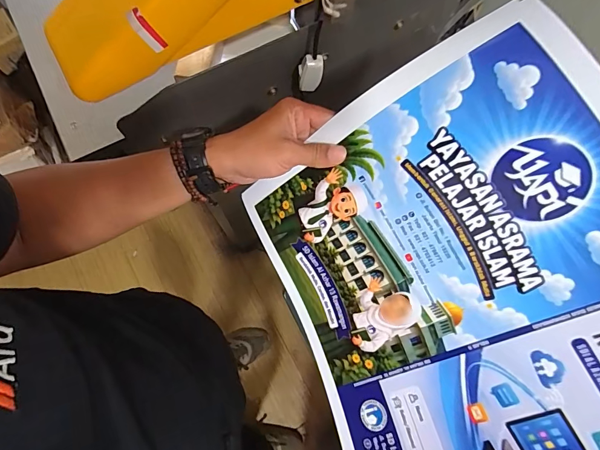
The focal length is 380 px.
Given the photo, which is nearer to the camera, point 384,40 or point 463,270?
point 463,270

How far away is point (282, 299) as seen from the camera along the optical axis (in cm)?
132.4

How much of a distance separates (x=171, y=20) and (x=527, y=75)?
302 mm

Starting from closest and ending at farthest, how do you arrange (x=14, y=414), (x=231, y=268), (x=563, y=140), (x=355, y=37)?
(x=14, y=414) → (x=563, y=140) → (x=355, y=37) → (x=231, y=268)

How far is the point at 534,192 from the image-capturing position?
0.301 m

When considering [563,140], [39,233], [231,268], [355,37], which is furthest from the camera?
[231,268]

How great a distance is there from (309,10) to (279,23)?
46 mm

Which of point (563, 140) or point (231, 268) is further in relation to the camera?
point (231, 268)

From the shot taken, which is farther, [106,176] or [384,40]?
[384,40]

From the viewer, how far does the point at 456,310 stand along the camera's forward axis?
0.341m

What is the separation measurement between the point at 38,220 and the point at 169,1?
0.226m

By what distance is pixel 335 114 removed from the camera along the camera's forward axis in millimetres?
358

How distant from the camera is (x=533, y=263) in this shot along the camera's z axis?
0.311 meters

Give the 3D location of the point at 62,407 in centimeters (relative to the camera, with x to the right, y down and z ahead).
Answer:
(-13.2, 10.2, 20.8)

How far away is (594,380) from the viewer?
0.288 meters

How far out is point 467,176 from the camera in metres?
0.320

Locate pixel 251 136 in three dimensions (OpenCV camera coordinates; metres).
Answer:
(-0.045, -0.083, 0.353)

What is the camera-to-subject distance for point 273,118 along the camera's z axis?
35.4cm

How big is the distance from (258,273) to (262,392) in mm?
395

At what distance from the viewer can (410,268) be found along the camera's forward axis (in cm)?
36.0

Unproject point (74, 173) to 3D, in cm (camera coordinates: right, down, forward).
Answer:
(-21.4, -4.9, 35.1)

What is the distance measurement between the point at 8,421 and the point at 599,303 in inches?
14.99

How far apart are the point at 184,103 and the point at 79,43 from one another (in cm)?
13.0
